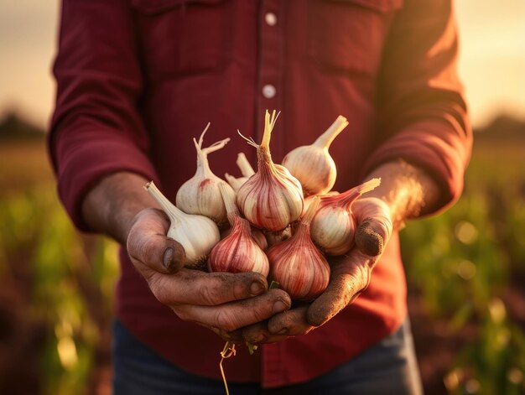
Pick the nearer of the garlic bulb at (270, 189) and point (63, 123).
=> The garlic bulb at (270, 189)
Is the bunch of garlic at (267, 213) nearer than 100 centimetres to the camera or not?
=> Yes
What's the depth of point (285, 145) in this frame?
=> 89.6 centimetres
